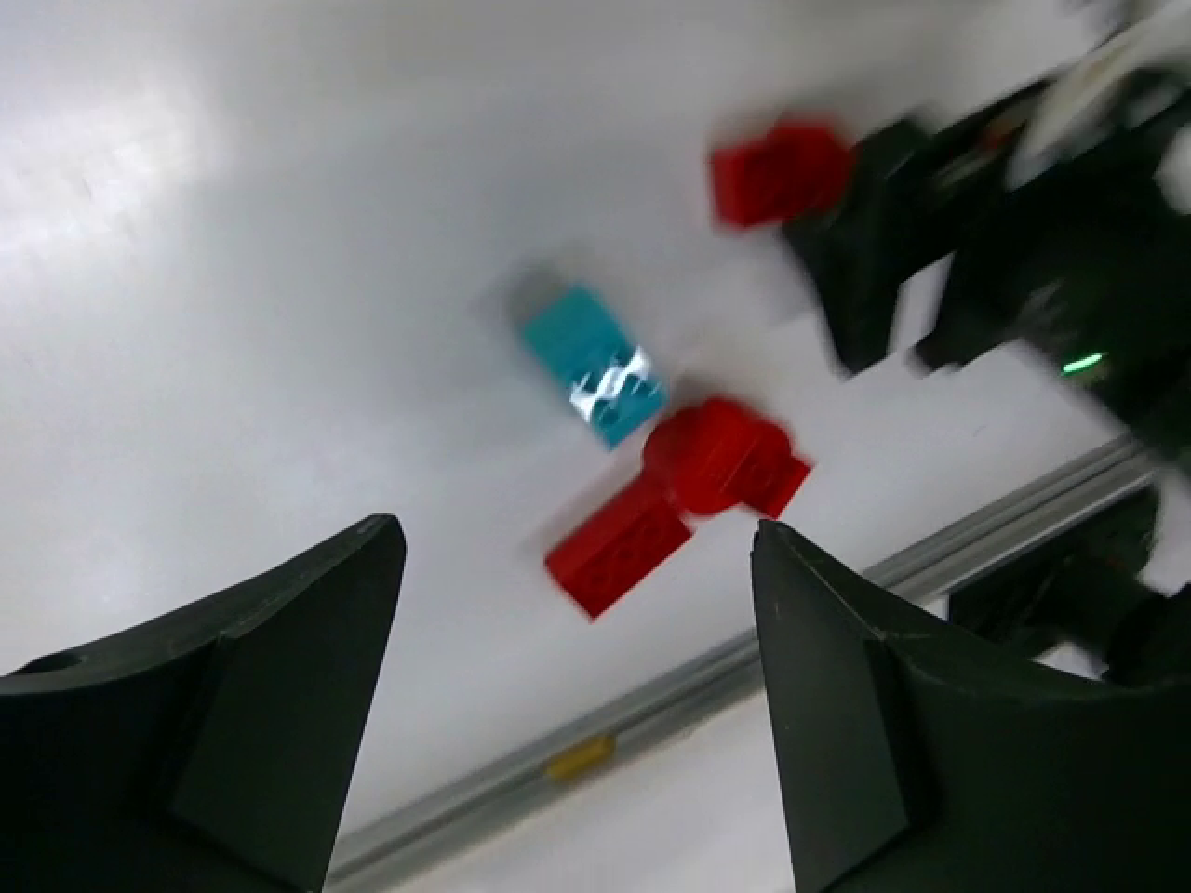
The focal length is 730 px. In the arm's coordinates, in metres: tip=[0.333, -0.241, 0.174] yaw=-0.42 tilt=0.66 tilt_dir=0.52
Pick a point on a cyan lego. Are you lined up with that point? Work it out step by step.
Cyan lego: at (592, 359)
Going straight down, the gripper lands at: (416, 364)
Error right in the picture ~ 0.056 m
Error up in the picture ~ 0.005 m
Picture right, in the arm's axes = (cos(yaw), sin(yaw)) = (cos(-0.42), sin(-0.42)) = (0.913, -0.408)
Picture up, in the arm's axes = (-sin(yaw), cos(yaw)) = (0.408, 0.913)
Move = error right * picture right + error up * picture up = 0.056 * (0.913, -0.408) + 0.005 * (0.408, 0.913) = (0.053, -0.018) m
New position = tip + move = (0.333, -0.241) + (0.053, -0.018) = (0.386, -0.259) m
Length of the move = sqrt(0.053**2 + (-0.018)**2) = 0.056 m
Lined up (within 0.02 m)? 0.056 >= 0.02, so no
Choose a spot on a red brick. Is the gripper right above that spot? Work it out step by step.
Red brick: at (780, 172)
Going straight down, the gripper lands at: (416, 364)
Error right in the picture ~ 0.143 m
Error up in the picture ~ 0.070 m
Picture right, in the arm's axes = (cos(yaw), sin(yaw)) = (cos(-0.42), sin(-0.42)) = (0.913, -0.408)
Picture up, in the arm's axes = (-sin(yaw), cos(yaw)) = (0.408, 0.913)
Move = error right * picture right + error up * picture up = 0.143 * (0.913, -0.408) + 0.070 * (0.408, 0.913) = (0.159, 0.006) m
New position = tip + move = (0.333, -0.241) + (0.159, 0.006) = (0.492, -0.235) m
Length of the move = sqrt(0.159**2 + 0.006**2) = 0.159 m
Lined up (within 0.02 m)? 0.159 >= 0.02, so no
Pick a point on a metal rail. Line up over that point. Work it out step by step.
Metal rail: at (743, 681)
Going straight down, the gripper lands at: (416, 364)
Error right in the picture ~ 0.174 m
Error up in the picture ~ -0.209 m
Picture right, in the arm's axes = (cos(yaw), sin(yaw)) = (cos(-0.42), sin(-0.42)) = (0.913, -0.408)
Picture up, in the arm's axes = (-sin(yaw), cos(yaw)) = (0.408, 0.913)
Move = error right * picture right + error up * picture up = 0.174 * (0.913, -0.408) + (-0.209) * (0.408, 0.913) = (0.074, -0.262) m
New position = tip + move = (0.333, -0.241) + (0.074, -0.262) = (0.407, -0.503) m
Length of the move = sqrt(0.074**2 + (-0.262)**2) = 0.272 m
Lined up before the move (within 0.02 m)? 0.272 >= 0.02, so no
